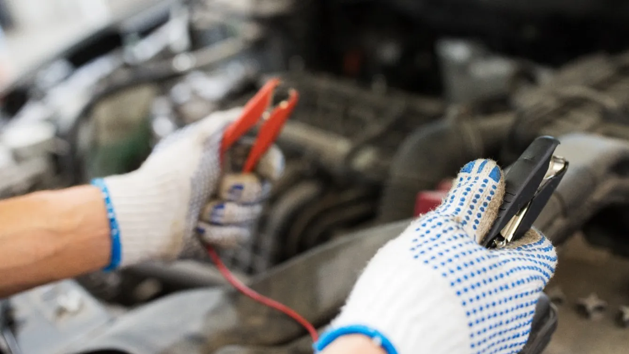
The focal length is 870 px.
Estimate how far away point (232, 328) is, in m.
0.807
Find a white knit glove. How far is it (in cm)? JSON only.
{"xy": [185, 196], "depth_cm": 83.5}
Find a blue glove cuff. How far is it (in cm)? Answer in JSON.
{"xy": [385, 348], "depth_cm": 51.8}
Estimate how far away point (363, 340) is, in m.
0.522
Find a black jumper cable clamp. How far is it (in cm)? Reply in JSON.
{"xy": [514, 224], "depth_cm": 60.9}
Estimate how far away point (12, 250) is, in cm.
75.1
